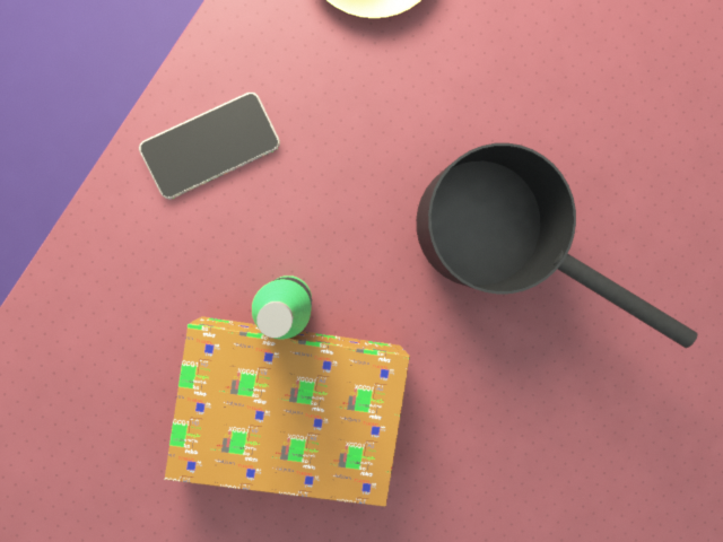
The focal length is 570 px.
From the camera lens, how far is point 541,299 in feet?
2.446

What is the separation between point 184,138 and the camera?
27.44 inches

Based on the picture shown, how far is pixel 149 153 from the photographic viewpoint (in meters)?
0.694

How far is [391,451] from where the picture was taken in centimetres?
65.6

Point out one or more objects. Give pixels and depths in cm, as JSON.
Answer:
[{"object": "pot", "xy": [515, 230], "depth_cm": 73.6}, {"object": "bottle", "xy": [278, 312], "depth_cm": 49.0}, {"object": "phone", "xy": [209, 146], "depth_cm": 70.0}, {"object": "box", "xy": [287, 412], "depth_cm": 64.6}]

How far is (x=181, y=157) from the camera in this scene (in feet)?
2.288

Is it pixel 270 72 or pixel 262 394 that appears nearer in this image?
pixel 262 394

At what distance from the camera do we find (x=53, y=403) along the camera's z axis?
702 millimetres

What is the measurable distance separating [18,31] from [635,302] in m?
1.545

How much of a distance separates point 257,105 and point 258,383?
1.100 feet

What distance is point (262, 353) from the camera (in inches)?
25.27

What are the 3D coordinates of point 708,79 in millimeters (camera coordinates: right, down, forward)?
(459, -253, 755)

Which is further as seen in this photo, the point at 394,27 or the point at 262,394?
the point at 394,27

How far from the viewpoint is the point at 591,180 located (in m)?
0.746

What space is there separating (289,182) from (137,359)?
0.952ft

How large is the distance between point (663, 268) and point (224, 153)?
1.930 ft

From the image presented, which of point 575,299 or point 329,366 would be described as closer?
point 329,366

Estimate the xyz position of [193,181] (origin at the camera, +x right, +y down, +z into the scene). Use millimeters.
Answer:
(-205, -110, 699)
